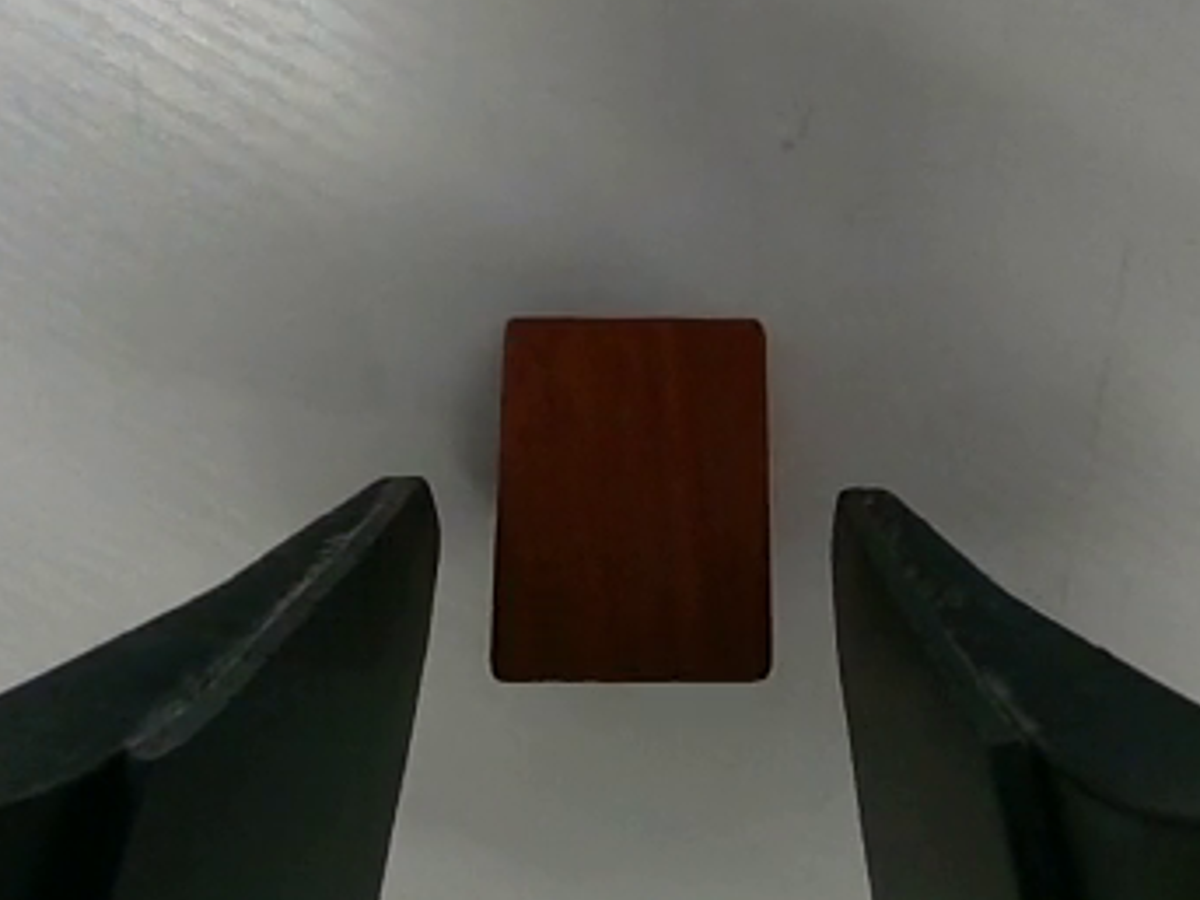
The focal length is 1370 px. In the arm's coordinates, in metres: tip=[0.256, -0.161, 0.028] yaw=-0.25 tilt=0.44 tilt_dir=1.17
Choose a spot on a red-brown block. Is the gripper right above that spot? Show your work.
Red-brown block: at (631, 530)
Going straight down, the gripper lands at: (632, 514)
Gap right in the picture ~ 0.000 m
Gap up in the picture ~ 0.001 m
Picture right, in the arm's axes = (cos(yaw), sin(yaw)) = (cos(-0.25), sin(-0.25)) = (0.969, -0.247)
Picture up, in the arm's axes = (-sin(yaw), cos(yaw)) = (0.247, 0.969)
Move = gap right * picture right + gap up * picture up = 0.000 * (0.969, -0.247) + 0.001 * (0.247, 0.969) = (0.000, 0.001) m
New position = tip + move = (0.256, -0.161) + (0.000, 0.001) = (0.256, -0.160) m
Distance to move = sqrt(0.000**2 + 0.001**2) = 0.001 m
Lined up (within 0.02 m)? 0.001 < 0.02, so yes
